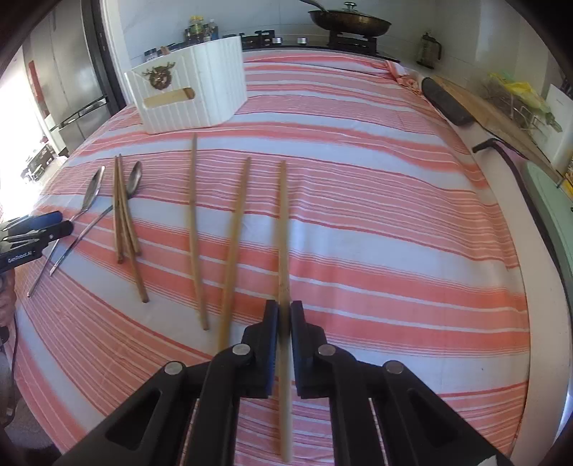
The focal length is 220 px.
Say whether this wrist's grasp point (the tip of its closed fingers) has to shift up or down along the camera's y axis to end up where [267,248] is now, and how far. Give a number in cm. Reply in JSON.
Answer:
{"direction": "up", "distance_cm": 3.6}

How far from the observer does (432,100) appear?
0.297 meters

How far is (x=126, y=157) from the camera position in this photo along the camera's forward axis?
0.245m

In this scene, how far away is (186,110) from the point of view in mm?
238

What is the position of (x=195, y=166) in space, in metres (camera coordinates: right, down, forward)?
(-0.092, -0.086, 0.208)

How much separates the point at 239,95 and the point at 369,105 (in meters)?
0.208

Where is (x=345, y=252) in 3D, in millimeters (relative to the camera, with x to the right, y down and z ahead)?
(42, 4, 146)

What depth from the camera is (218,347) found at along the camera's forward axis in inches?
4.51

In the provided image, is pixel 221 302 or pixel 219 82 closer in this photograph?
pixel 221 302

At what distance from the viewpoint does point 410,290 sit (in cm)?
12.7

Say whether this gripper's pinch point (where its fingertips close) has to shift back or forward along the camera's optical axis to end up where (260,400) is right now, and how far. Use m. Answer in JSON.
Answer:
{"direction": "back", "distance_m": 0.031}

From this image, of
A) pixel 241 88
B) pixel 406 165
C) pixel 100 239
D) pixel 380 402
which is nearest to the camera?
pixel 380 402

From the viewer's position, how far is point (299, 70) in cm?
42.6

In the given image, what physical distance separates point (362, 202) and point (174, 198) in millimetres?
168

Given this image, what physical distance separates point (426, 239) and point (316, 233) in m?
0.089

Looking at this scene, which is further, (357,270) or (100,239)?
(100,239)

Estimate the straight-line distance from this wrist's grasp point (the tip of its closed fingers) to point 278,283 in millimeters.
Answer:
16

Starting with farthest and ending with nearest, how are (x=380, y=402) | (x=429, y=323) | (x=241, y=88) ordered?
1. (x=241, y=88)
2. (x=429, y=323)
3. (x=380, y=402)

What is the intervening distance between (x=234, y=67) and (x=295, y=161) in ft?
0.644

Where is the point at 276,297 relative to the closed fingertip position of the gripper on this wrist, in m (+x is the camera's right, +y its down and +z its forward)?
(-0.005, -0.006, 0.002)

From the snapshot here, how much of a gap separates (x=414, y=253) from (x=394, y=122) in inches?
8.78

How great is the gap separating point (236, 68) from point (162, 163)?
0.181m

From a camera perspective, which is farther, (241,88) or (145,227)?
(241,88)

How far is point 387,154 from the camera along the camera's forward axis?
0.673ft

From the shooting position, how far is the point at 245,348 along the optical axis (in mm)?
74

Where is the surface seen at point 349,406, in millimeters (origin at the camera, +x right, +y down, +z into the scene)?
(19, 44, 48)

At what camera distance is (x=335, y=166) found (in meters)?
0.196
